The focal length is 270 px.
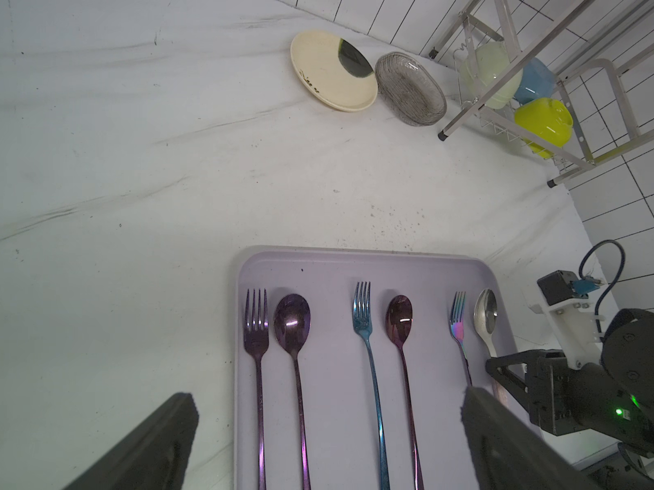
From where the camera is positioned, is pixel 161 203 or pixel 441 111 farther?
pixel 441 111

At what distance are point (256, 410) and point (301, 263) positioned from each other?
0.143m

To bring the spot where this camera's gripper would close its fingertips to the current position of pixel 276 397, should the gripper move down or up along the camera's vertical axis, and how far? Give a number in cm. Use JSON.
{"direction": "down", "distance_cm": 8.4}

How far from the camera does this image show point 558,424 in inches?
10.62

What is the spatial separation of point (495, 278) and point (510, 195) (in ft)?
0.702

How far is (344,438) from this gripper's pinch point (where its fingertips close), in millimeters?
220

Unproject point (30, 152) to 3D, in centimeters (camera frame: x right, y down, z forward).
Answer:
(-27.2, -8.0, 23.3)

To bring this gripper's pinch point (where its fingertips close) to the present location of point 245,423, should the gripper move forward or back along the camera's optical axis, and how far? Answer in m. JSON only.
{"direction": "forward", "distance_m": 0.143}

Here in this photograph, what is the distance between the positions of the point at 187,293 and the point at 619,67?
949 mm

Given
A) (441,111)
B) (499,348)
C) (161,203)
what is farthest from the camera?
(441,111)

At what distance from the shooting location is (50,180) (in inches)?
9.18

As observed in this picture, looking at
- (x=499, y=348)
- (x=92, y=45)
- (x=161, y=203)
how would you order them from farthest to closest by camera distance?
(x=499, y=348)
(x=92, y=45)
(x=161, y=203)

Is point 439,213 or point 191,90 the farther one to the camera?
point 439,213

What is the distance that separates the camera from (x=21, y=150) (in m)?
0.231

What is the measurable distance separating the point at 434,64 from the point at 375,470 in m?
0.689

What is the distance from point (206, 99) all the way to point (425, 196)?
341mm

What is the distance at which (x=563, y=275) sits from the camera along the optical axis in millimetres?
302

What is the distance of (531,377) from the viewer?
297 millimetres

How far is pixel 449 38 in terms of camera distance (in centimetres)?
57.7

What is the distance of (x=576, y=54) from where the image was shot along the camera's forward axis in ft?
2.297

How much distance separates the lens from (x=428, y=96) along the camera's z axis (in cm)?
53.5

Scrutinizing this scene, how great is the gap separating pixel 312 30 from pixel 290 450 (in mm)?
545

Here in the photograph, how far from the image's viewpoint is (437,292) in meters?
0.386

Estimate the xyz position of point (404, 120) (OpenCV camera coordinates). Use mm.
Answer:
(135, -205, 493)

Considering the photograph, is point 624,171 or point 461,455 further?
point 624,171

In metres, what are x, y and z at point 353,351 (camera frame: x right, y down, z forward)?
(0.028, 0.110, 0.305)

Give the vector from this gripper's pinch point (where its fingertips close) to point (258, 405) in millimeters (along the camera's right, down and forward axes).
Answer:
(-57, 85, 149)
